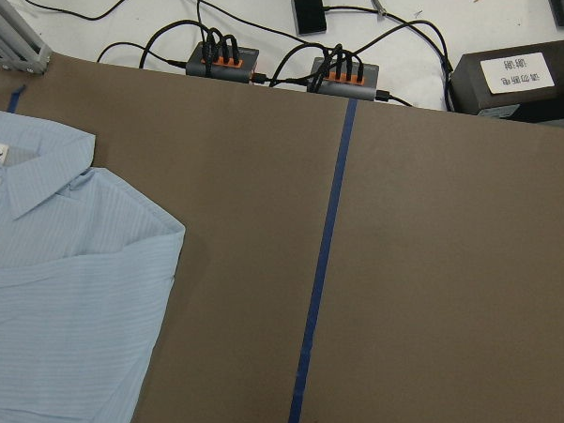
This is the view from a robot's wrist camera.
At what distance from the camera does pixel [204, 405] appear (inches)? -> ~16.4 inches
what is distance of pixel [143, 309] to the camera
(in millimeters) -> ~446 millimeters
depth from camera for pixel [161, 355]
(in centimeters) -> ~43.3 centimeters
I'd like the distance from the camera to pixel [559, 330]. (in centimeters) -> ~41.4 centimeters
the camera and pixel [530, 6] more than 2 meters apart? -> no
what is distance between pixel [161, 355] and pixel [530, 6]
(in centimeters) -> ~70.3 centimeters
